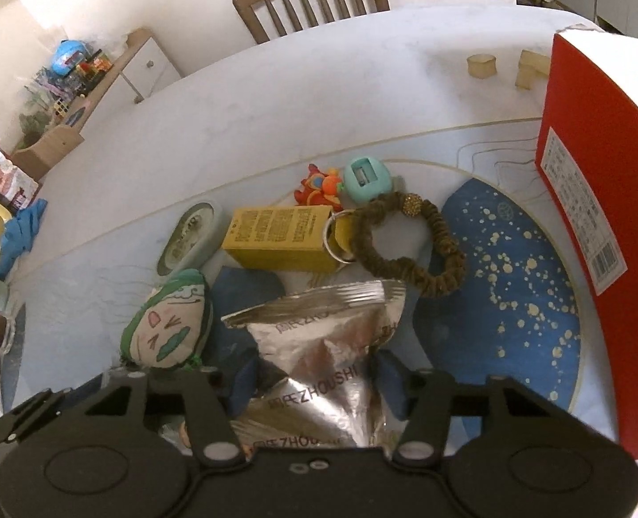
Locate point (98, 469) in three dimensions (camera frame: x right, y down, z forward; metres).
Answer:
(-0.040, 0.037, 0.040)

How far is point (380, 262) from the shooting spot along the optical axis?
0.586ft

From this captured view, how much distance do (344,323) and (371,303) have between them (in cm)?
1.7

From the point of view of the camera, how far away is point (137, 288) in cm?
26.6

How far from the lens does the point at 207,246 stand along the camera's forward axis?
244 mm

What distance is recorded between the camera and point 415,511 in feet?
0.127

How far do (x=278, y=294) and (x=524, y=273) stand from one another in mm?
157

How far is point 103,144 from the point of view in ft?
1.569

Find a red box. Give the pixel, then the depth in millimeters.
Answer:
(593,208), 132 millimeters

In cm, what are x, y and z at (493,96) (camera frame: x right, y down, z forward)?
(15.5, -14.9, 24.1)

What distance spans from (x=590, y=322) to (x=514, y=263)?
0.062 meters

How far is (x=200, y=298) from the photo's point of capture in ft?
0.669

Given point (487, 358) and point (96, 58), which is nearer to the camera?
point (487, 358)

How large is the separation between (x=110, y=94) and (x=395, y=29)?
2.417 ft

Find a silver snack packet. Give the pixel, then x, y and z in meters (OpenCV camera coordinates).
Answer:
[322, 344], at (0.001, 0.035, 0.132)

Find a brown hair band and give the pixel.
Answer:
[409,247]

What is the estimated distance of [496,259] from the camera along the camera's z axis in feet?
0.586

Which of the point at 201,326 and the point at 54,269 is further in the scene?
the point at 54,269

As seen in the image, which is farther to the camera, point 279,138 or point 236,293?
point 279,138

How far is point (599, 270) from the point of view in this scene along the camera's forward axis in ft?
0.446
